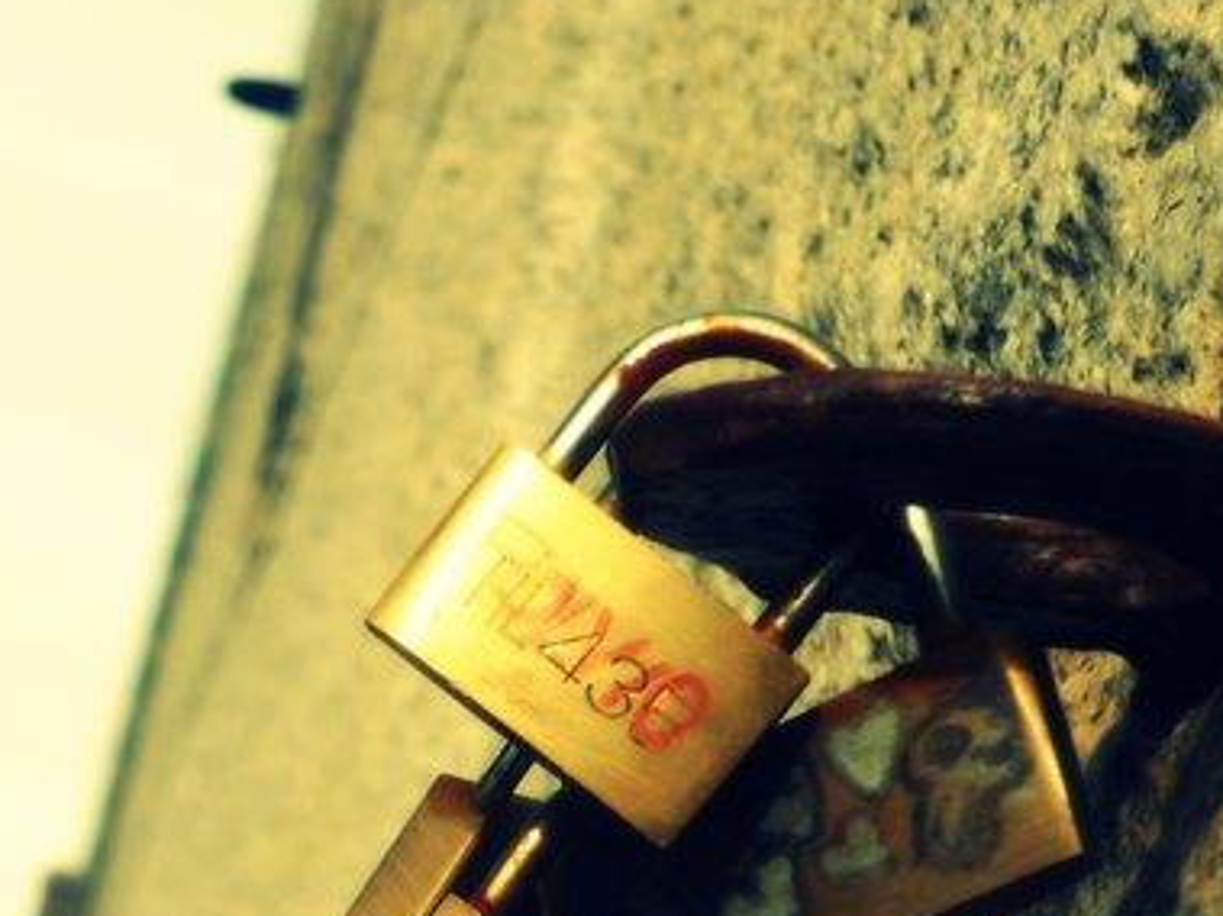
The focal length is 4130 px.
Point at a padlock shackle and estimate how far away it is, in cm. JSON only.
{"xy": [672, 359], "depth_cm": 38.7}
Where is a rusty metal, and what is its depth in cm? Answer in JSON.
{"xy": [1011, 504], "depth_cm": 33.4}
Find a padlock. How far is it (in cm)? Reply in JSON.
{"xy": [824, 853], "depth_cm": 33.5}
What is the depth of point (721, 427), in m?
0.338
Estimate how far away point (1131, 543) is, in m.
0.340
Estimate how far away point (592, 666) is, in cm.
33.8
